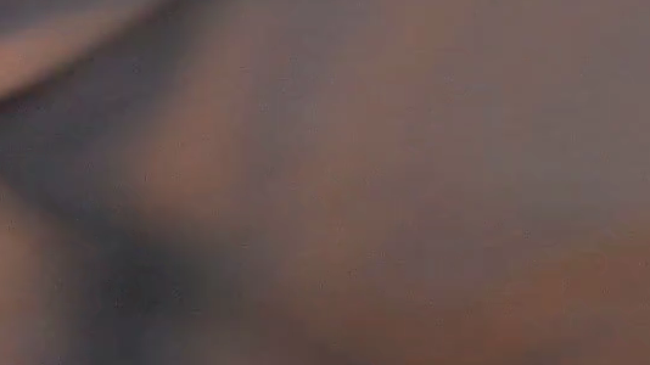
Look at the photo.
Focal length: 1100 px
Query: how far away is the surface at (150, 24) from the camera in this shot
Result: roughly 0.237 meters
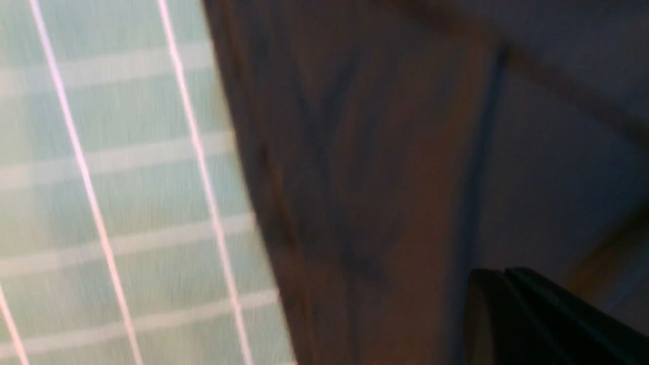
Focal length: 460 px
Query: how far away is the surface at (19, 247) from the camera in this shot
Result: roughly 0.191 meters
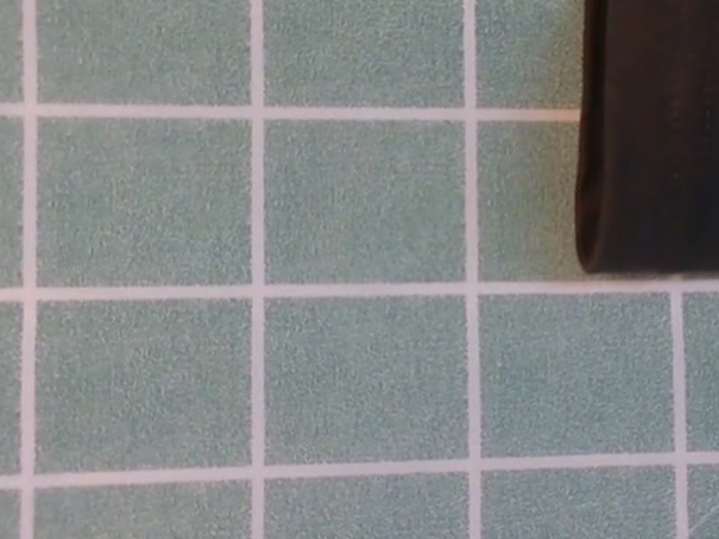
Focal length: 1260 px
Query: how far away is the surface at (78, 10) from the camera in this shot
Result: roughly 0.279 meters
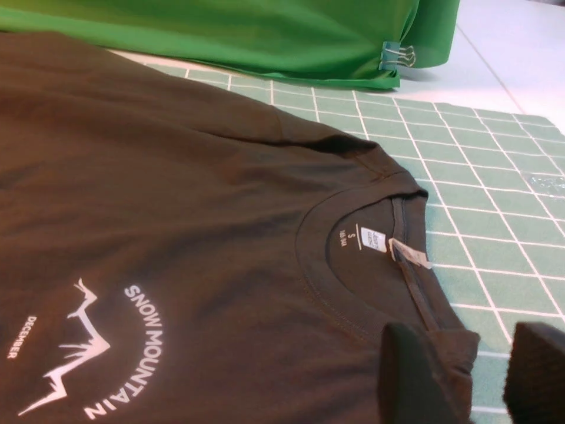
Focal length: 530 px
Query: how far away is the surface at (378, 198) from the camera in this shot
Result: roughly 0.394 meters
